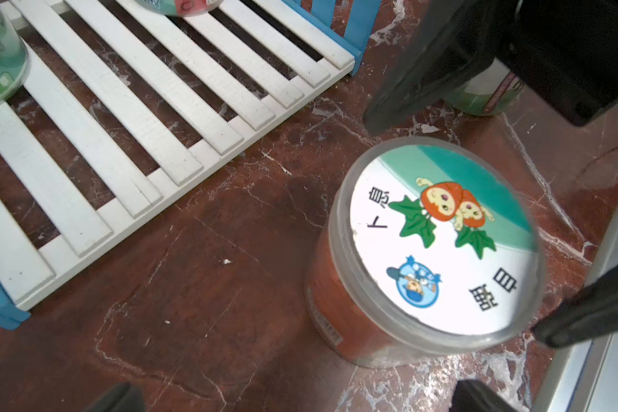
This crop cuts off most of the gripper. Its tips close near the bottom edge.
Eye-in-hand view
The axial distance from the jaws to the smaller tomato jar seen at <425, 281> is 1.1in.
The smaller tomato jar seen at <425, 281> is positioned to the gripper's right.
